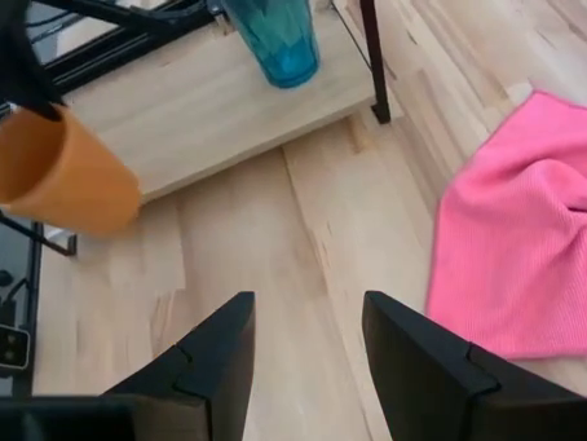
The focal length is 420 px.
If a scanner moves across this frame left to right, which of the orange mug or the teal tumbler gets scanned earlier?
the orange mug

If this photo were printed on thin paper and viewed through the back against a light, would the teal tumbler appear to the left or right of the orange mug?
left

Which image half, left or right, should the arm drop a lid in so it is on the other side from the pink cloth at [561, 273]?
left

